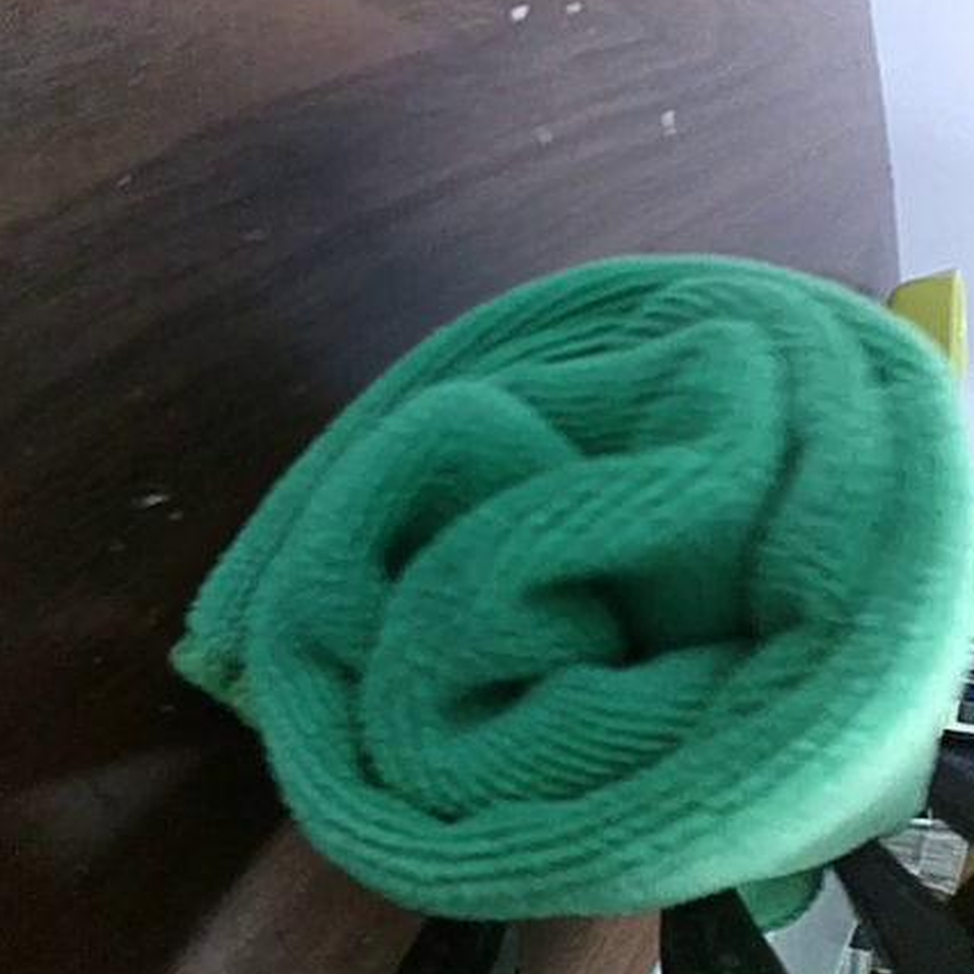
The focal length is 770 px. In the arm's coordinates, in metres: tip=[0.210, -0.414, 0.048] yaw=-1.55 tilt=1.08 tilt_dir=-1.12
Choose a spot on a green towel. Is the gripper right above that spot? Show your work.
Green towel: at (595, 625)
Where the gripper would land: (373, 795)
Gap right in the picture: about -0.020 m, after correcting for the viewing angle (in raw pixels, the point is right of the landing spot)
Gap up in the picture: about 0.040 m
Picture right, in the arm's axes = (cos(yaw), sin(yaw)) = (cos(-1.55), sin(-1.55)) = (0.021, -1.000)
Picture up, in the arm's axes = (-sin(yaw), cos(yaw)) = (1.000, 0.021)
Move = gap right * picture right + gap up * picture up = -0.020 * (0.021, -1.000) + 0.040 * (1.000, 0.021) = (0.040, 0.021) m
Target = tip + move = (0.210, -0.414) + (0.040, 0.021) = (0.250, -0.393) m
Length of the move = sqrt(0.040^2 + 0.021^2) = 0.045 m
Lined up (within 0.02 m)? 0.045 >= 0.02, so no
